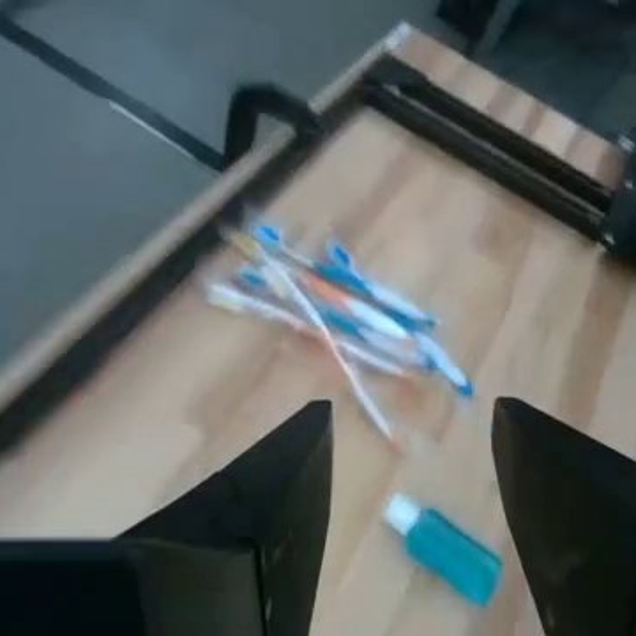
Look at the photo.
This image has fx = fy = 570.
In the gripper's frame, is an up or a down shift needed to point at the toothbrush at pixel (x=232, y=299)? In the gripper's frame, pointing straight at the toothbrush at pixel (x=232, y=299) requires the gripper to move down.
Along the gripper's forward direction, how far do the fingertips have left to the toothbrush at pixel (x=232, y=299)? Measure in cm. 35.1 cm or so.
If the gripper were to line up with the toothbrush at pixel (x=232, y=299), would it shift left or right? I'm going with left.
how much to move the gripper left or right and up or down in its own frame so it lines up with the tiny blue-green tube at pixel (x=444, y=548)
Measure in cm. Go 4.2 cm to the right and 22.4 cm down.
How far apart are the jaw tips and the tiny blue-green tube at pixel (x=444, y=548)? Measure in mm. 316 mm from the fingertips.
